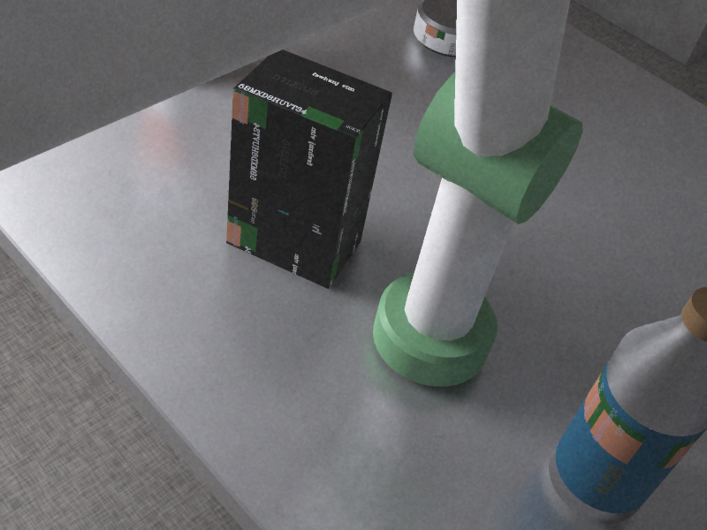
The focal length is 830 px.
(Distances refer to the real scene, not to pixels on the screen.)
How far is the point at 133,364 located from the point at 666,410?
35.8 cm

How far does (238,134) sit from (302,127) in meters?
0.06

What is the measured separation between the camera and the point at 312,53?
0.90 meters

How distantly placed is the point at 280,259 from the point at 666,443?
0.32m

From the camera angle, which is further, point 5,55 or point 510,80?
point 510,80

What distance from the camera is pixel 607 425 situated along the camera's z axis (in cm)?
50.3

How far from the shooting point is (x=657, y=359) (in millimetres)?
466

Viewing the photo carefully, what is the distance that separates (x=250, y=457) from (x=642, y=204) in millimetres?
466

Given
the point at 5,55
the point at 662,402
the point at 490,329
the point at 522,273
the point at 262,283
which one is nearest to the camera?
the point at 5,55

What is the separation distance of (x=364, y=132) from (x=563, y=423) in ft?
0.85

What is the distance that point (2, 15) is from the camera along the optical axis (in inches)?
9.04

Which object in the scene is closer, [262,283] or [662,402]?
[662,402]

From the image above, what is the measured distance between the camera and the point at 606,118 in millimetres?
892

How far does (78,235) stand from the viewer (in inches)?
26.35

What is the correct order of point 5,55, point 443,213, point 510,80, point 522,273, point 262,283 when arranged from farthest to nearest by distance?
1. point 522,273
2. point 262,283
3. point 443,213
4. point 510,80
5. point 5,55

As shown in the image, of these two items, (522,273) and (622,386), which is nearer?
(622,386)

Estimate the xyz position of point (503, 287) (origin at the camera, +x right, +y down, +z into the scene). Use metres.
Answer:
(0.127, 0.019, 0.698)

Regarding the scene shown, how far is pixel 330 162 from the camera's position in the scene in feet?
1.90

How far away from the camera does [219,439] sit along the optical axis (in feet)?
1.84

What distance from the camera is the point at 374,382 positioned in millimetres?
612

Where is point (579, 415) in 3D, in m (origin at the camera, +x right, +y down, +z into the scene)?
(0.147, 0.098, 0.539)

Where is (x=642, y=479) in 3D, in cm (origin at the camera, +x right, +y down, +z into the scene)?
(18.1, 13.4, 51.6)

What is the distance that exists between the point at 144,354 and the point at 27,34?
1.299ft
